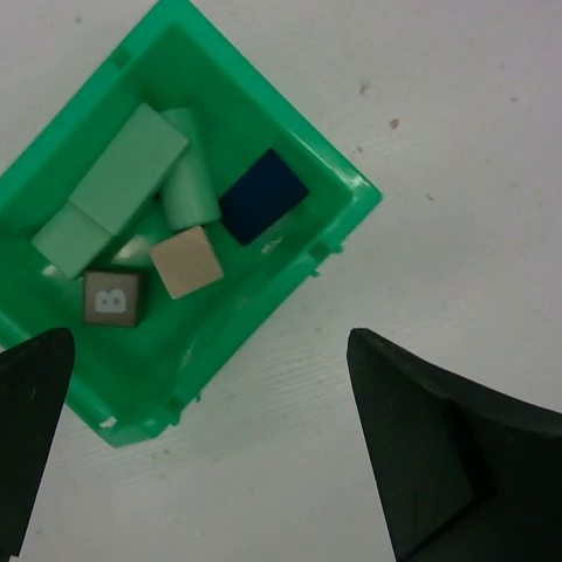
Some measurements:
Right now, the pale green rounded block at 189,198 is 10.2 cm from the gripper tips.
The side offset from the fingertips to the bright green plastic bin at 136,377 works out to 4.5 cm to the left.
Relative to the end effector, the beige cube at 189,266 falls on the left.
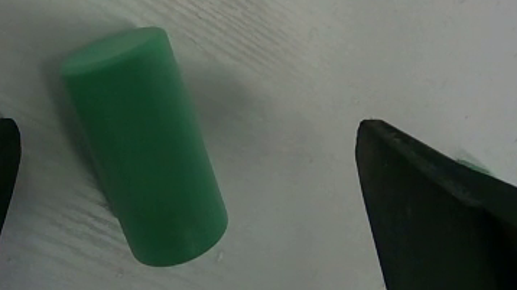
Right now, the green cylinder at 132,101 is 2.4 cm from the gripper tips.
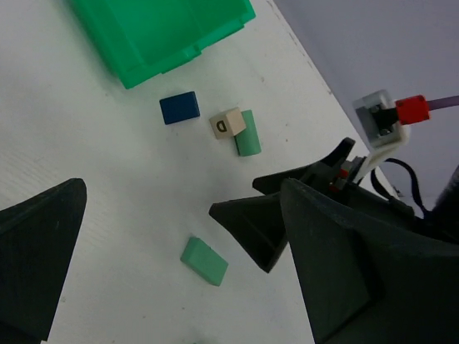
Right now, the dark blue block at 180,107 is 22.7 cm from the gripper tips.
